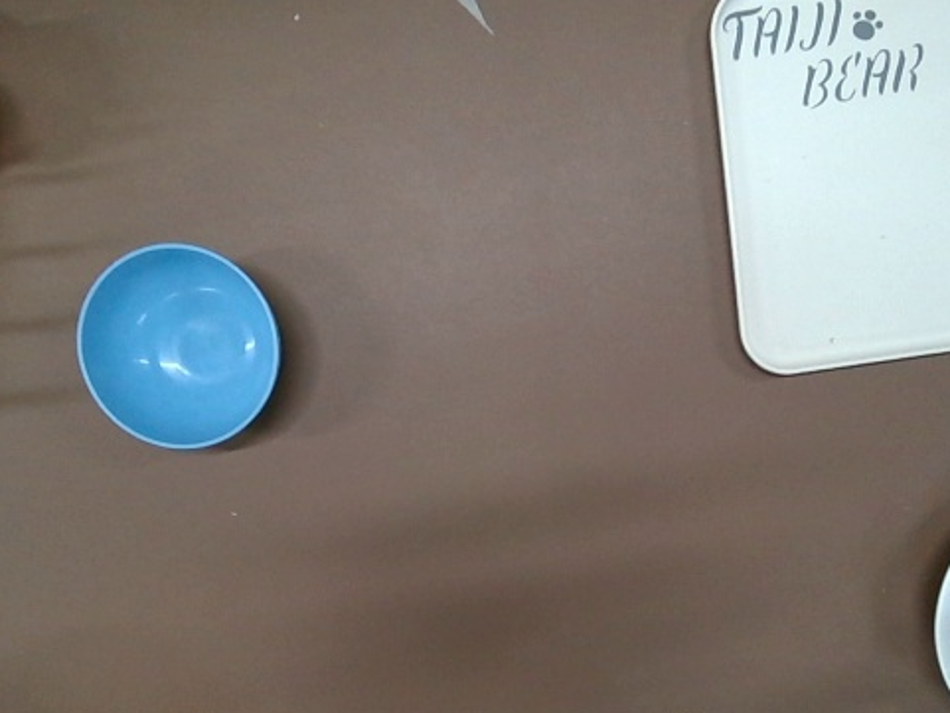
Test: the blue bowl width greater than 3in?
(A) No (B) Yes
(B)
